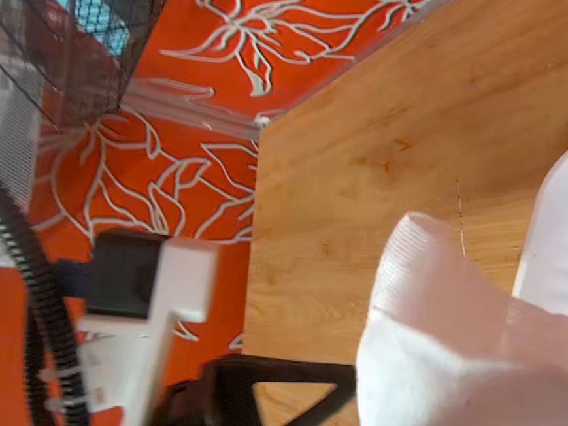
Query: What distance separates point (138, 357) from the camera in centimeters? Reply in plain English.
Result: The camera sees point (138, 357) at a depth of 18.9 cm.
Query: Is point (317, 22) further back in the scene than point (294, 278)?
Result: no
Query: How far does the camera sit from point (157, 357) in centimeters? Reply in plain English.
Result: The distance between the lens and point (157, 357) is 18.8 cm.
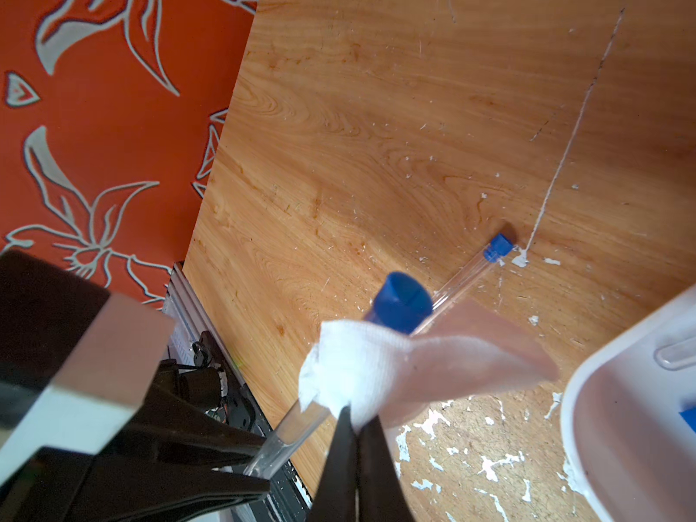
Query: What distance separates point (319, 230) from the camera in centimeters? Reply in plain English.
Result: The camera sees point (319, 230) at a depth of 37.9 cm.
Query: Is point (540, 439) further back in the scene than point (227, 351)?
Result: no
Query: How far does the camera sit from point (289, 485) in centimeters? Reply in plain English.
Result: The distance between the lens and point (289, 485) is 39.3 cm.
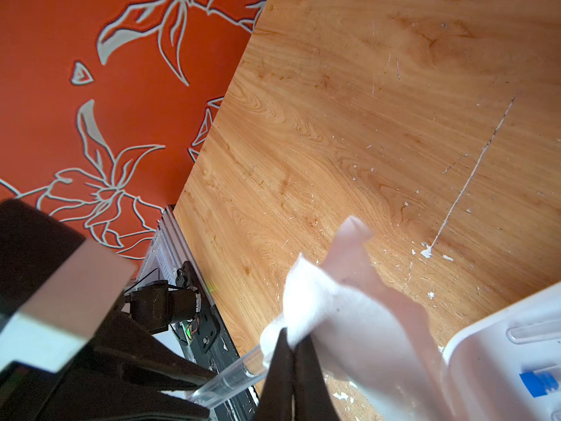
Query: What distance separates point (382, 40) from the camera in centimeters? Reply in plain English.
Result: The camera sees point (382, 40) at a depth of 33.6 cm.
Query: Is point (411, 211) further back in the scene than point (260, 91)?
Result: no
Query: How far does the camera sit from point (296, 59) in centimeters? Reply in plain English.
Result: The distance between the lens and point (296, 59) is 45.2 cm.
